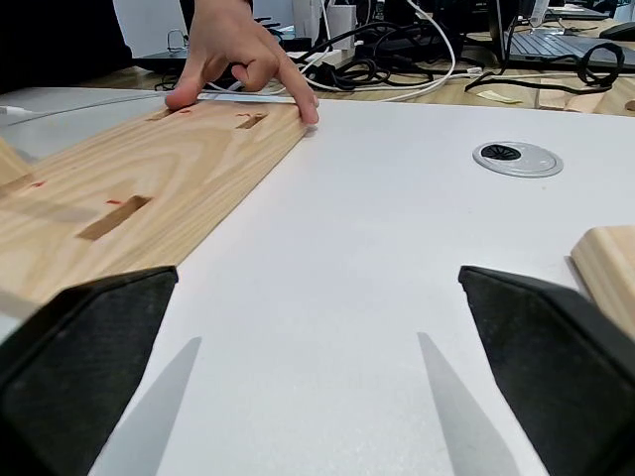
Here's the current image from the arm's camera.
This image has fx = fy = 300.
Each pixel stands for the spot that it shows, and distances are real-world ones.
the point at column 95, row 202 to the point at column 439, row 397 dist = 193 mm.
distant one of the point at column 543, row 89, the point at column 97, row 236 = The point at column 543, row 89.
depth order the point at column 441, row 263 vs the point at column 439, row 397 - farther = The point at column 441, row 263.
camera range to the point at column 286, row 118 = 261 mm.
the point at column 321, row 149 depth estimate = 252 mm.
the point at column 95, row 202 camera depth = 168 mm.
